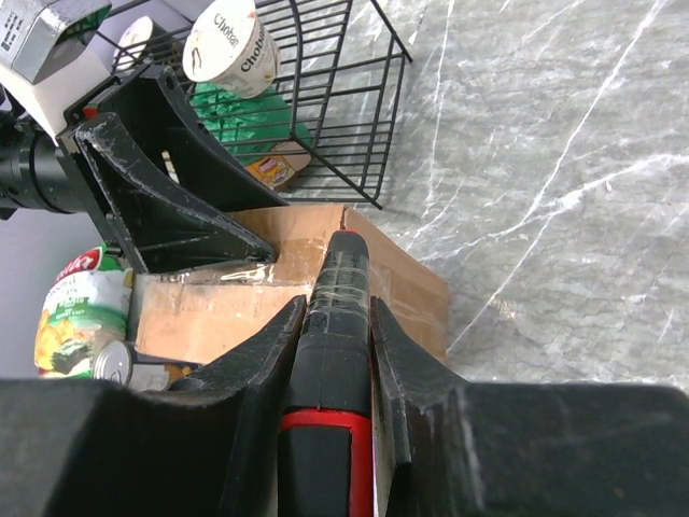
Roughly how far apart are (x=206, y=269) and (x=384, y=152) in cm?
28.4

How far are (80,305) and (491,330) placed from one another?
1.885 feet

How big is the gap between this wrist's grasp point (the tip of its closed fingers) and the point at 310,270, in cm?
10.1

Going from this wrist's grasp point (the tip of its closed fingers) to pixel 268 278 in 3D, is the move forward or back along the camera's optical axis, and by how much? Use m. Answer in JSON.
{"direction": "forward", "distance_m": 0.113}

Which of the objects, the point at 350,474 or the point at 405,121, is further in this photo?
the point at 405,121

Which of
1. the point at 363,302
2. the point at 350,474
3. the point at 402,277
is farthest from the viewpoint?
the point at 402,277

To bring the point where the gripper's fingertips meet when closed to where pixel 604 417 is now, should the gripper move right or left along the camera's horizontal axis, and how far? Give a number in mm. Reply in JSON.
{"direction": "right", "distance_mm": 25}

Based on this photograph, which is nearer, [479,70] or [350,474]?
[350,474]

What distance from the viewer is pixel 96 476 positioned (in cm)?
3.4

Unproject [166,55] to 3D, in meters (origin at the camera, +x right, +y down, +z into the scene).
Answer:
(-0.316, -0.341, 0.713)

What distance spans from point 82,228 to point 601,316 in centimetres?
82.6

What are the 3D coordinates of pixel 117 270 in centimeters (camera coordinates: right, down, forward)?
(-37.8, 2.4, 67.8)

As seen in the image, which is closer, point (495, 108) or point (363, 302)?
point (363, 302)

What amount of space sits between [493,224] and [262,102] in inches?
10.94

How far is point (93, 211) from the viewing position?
237 mm

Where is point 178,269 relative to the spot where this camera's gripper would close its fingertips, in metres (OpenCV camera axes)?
(-0.105, -0.010, 0.117)

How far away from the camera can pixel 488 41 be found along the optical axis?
1.571 ft

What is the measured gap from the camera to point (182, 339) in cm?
28.6

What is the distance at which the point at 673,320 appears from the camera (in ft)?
1.087

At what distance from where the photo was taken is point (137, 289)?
27.37 inches

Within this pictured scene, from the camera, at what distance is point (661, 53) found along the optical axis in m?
0.384

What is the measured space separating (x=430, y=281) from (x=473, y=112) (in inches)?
8.35

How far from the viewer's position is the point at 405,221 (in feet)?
1.558

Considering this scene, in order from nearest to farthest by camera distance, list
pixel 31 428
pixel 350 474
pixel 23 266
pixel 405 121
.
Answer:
pixel 31 428, pixel 350 474, pixel 405 121, pixel 23 266

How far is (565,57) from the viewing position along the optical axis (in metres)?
0.428

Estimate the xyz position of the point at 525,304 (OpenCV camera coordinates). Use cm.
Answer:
(16.0, 4.4, 38.9)

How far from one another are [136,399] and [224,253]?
234 millimetres
